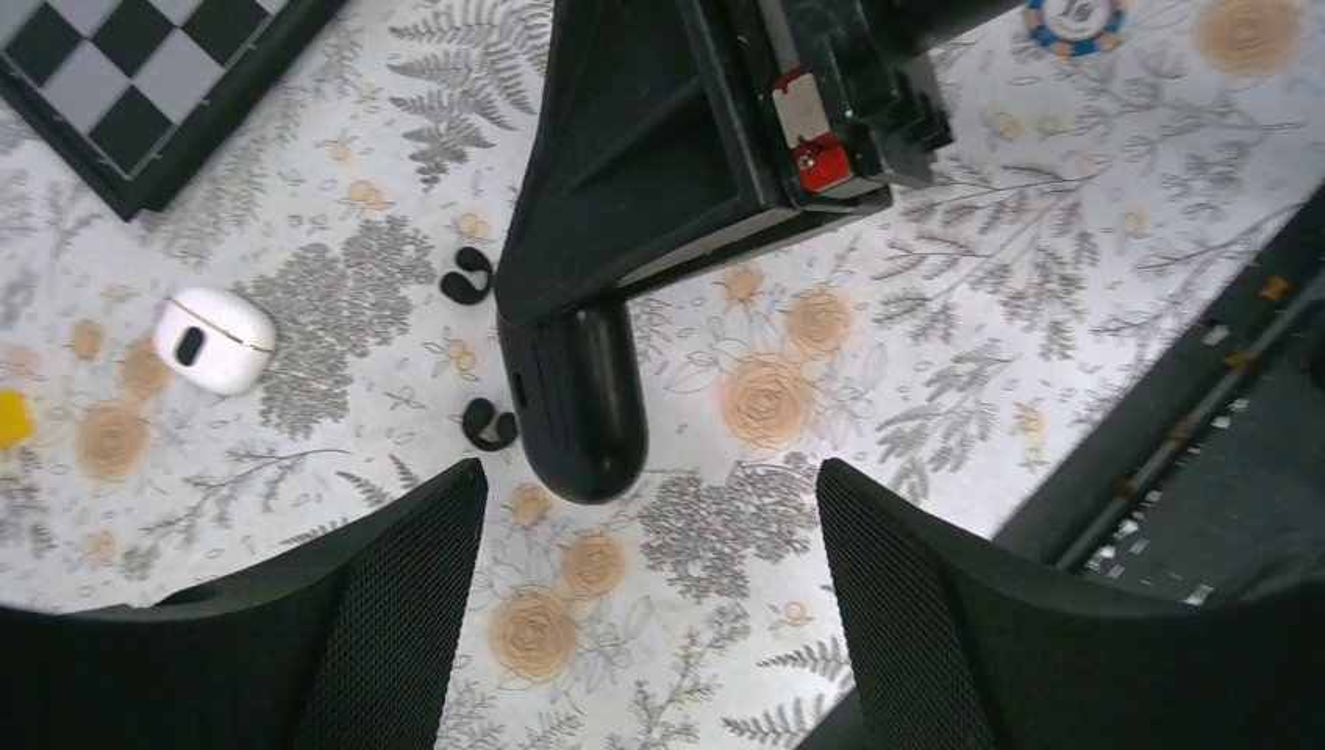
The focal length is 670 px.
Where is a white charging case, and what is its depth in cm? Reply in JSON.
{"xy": [213, 339], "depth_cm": 30.7}
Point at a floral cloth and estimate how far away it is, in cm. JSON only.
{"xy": [922, 344], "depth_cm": 29.1}
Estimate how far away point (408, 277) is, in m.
0.324
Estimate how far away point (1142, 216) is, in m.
0.285
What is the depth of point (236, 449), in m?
0.326
